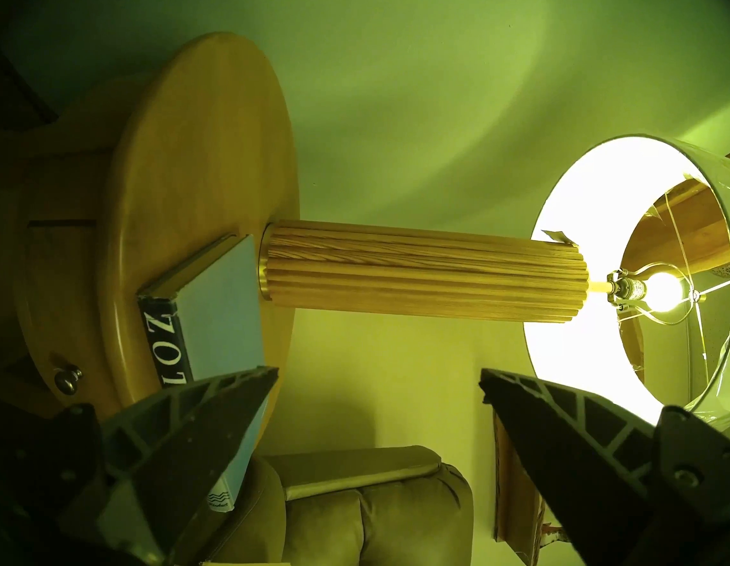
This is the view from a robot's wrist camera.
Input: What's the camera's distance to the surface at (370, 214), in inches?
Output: That's 41.7 inches.
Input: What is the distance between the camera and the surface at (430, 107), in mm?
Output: The depth is 569 millimeters.
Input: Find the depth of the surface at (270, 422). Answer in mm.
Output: Its depth is about 1114 millimeters.
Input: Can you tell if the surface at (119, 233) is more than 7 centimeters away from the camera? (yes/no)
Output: yes
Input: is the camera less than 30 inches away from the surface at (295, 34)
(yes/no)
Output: yes
